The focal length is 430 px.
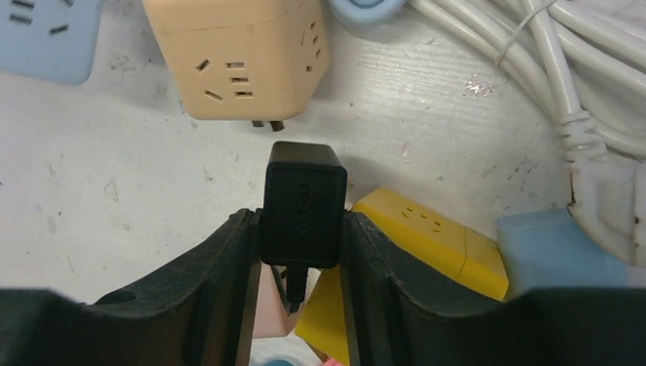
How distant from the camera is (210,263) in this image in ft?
0.306

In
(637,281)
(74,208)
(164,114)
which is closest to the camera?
(637,281)

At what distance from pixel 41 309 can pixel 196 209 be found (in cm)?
21.6

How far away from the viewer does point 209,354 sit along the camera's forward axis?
79 mm

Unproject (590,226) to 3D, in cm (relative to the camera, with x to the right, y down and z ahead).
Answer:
(9.3, 1.5, 15.0)

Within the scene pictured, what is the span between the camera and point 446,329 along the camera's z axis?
0.046m

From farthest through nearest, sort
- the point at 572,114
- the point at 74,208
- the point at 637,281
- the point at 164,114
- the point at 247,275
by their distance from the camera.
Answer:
the point at 74,208 → the point at 164,114 → the point at 637,281 → the point at 572,114 → the point at 247,275

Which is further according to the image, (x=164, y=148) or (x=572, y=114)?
(x=164, y=148)

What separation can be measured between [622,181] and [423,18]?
0.106 m

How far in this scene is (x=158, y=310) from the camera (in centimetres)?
5.9

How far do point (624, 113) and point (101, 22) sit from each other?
11.05 inches

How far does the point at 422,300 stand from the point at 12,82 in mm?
325

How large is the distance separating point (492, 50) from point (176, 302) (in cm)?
15.9

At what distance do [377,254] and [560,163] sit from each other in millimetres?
125

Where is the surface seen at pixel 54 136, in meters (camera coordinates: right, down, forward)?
(-0.180, -0.031, 0.273)

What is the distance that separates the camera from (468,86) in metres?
0.192

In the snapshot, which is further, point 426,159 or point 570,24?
point 426,159

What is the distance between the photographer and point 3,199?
295mm

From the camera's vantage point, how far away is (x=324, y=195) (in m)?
0.137

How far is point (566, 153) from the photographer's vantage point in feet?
0.511

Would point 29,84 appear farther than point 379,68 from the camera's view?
Yes

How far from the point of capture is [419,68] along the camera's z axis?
19.8cm

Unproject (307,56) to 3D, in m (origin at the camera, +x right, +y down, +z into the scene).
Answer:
(-0.006, -0.051, 0.168)
